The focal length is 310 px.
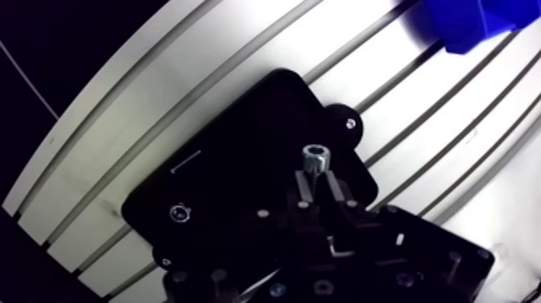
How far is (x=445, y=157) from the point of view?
11.28 inches

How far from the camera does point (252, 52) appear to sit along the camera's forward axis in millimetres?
243

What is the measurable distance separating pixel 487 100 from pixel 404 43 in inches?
5.03

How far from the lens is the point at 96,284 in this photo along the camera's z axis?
1.025 feet

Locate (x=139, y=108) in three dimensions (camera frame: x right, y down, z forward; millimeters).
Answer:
(-101, -39, 247)

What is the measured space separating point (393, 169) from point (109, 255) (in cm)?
31.2

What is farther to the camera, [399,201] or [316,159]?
[399,201]

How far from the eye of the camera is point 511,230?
32.4 cm

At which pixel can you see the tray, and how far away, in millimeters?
(241,129), 252 millimeters

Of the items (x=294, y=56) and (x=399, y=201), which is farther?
(x=399, y=201)

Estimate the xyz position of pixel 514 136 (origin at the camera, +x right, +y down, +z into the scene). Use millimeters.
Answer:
(319, -23, 287)

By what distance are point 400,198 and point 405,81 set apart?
12.2cm

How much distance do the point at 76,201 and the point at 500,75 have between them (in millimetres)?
474

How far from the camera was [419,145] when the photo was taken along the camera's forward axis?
0.28 m

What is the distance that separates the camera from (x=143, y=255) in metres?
0.30

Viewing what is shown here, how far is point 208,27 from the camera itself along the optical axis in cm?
22.9

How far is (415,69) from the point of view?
253mm

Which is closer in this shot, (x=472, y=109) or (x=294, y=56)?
(x=294, y=56)
